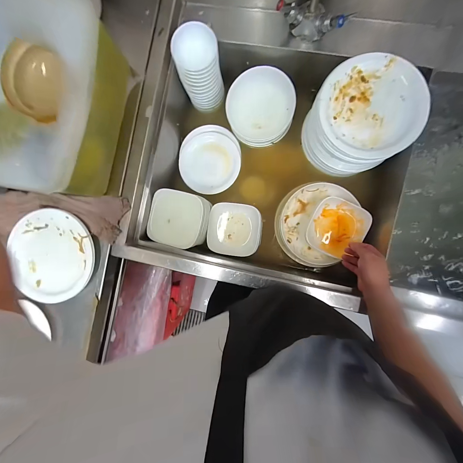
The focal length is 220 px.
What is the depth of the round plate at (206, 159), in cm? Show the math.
Opposite edges: (209, 124), (209, 195)
Physical span ≈ 22.1 cm
Span in the image = 195 - 124 = 71 px
Depth = focal length · physical span / span in the image = 220 · 22.1 / 71 = 68.5 cm
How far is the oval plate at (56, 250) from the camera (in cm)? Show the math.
Opposite edges: (51, 208), (51, 304)
Physical span ≈ 24.4 cm
Span in the image = 304 - 208 = 96 px
Depth = focal length · physical span / span in the image = 220 · 24.4 / 96 = 55.9 cm
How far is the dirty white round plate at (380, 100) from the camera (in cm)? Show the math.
Opposite edges: (317, 106), (430, 106)
Physical span ≈ 25.6 cm
Span in the image = 430 - 317 = 113 px
Depth = focal length · physical span / span in the image = 220 · 25.6 / 113 = 49.8 cm
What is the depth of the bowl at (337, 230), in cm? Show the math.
Opposite edges: (350, 202), (326, 255)
Physical span ≈ 16.2 cm
Span in the image = √((350 - 326)² + (255 - 202)²) = 58 px
Depth = focal length · physical span / span in the image = 220 · 16.2 / 58 = 61.4 cm
